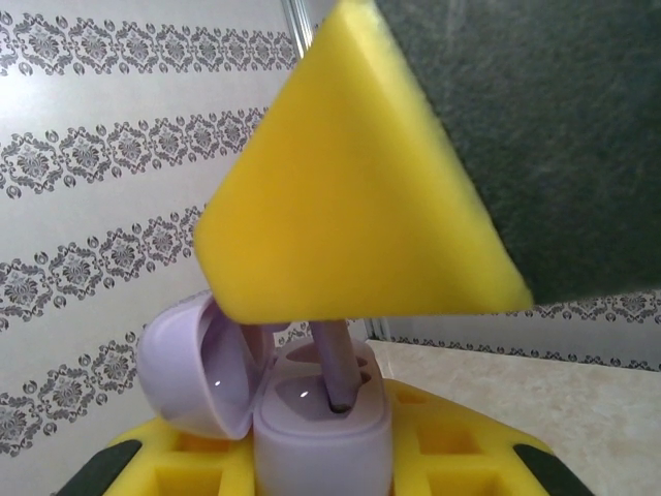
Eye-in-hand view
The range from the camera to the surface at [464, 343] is 804 millimetres.
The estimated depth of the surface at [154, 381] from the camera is 55 millimetres.
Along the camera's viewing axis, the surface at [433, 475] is 55 millimetres out.
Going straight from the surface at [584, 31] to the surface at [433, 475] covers 54 millimetres.
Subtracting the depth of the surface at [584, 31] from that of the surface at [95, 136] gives 487 millimetres.
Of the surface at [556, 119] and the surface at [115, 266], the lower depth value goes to the surface at [556, 119].
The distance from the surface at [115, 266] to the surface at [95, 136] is 169 millimetres.
